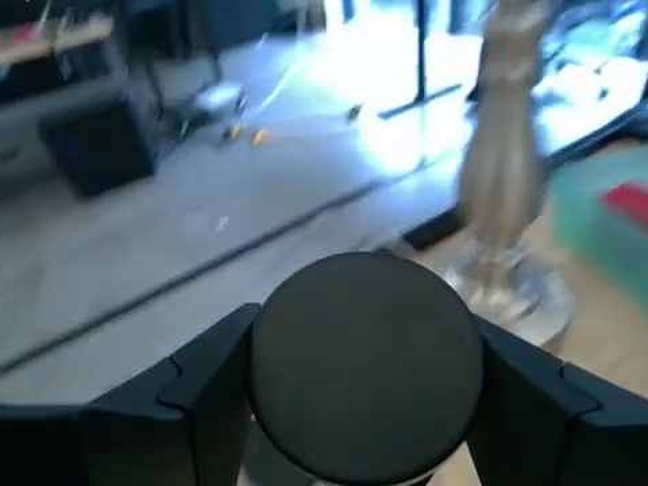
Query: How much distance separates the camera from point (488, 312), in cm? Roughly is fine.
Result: It's about 34 cm away.
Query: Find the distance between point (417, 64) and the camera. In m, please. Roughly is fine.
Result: 2.91 m, roughly.
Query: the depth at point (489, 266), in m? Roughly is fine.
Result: 0.33 m or so.
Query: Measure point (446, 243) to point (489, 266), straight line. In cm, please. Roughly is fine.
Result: Roughly 15 cm in a straight line.
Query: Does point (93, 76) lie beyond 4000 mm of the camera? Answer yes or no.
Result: no
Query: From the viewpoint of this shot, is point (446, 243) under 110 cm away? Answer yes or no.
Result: yes
